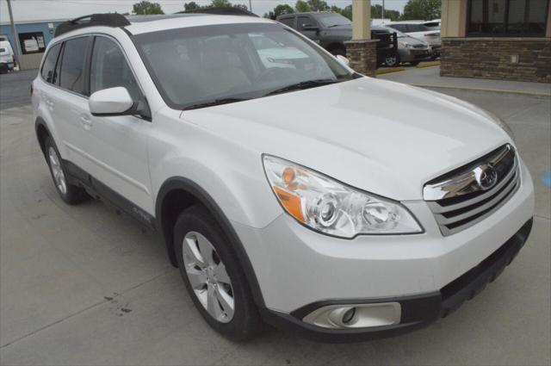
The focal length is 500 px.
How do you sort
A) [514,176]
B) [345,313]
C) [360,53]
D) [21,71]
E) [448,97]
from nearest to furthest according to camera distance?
[345,313] → [514,176] → [448,97] → [360,53] → [21,71]

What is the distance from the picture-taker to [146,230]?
3350mm

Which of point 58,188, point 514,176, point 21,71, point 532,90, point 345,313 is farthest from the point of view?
point 21,71

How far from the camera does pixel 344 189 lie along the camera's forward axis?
2068 mm

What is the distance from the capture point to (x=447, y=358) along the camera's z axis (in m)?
2.54

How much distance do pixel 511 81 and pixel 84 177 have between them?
9.21m

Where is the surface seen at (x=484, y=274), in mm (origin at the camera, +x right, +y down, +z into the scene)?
(965, 422, 2322)

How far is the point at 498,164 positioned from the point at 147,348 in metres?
2.10

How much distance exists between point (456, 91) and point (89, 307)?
8.36 metres

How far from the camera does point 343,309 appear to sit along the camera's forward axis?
6.84 feet

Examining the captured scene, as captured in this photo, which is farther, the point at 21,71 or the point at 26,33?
the point at 26,33

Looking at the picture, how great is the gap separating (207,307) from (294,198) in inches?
41.6

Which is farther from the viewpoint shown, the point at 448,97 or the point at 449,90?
the point at 449,90

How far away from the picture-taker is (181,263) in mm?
2963

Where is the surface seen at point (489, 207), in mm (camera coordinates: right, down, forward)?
(1009, 114, 2371)

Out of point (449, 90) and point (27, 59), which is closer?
point (449, 90)

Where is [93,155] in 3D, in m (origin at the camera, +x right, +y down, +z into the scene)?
(-1.39, -0.21, 3.84)

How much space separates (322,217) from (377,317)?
49cm

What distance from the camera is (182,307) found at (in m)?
3.16

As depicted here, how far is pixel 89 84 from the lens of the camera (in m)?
3.89

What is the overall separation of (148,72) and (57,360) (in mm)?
1719

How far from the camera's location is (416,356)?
2564mm

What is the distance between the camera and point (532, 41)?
989 cm
